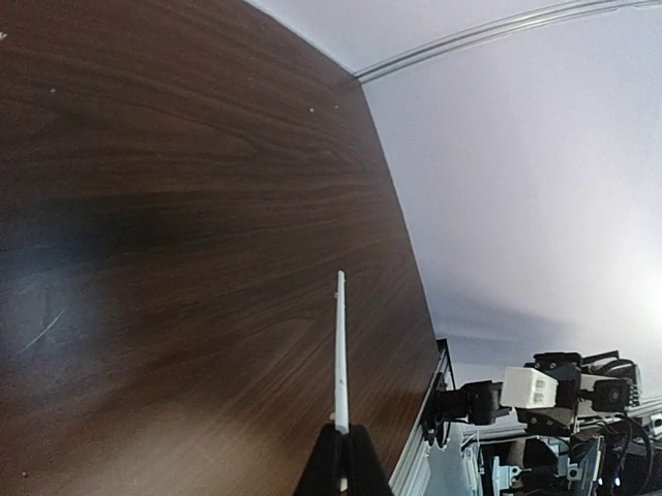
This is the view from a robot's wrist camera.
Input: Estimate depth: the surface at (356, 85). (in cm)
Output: Approximately 73 centimeters.
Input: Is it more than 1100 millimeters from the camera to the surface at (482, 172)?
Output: No.
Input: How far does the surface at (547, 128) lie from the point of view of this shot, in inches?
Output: Approximately 26 inches.
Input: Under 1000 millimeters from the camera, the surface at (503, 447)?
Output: No.
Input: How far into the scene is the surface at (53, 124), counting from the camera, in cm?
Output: Approximately 15 centimeters.
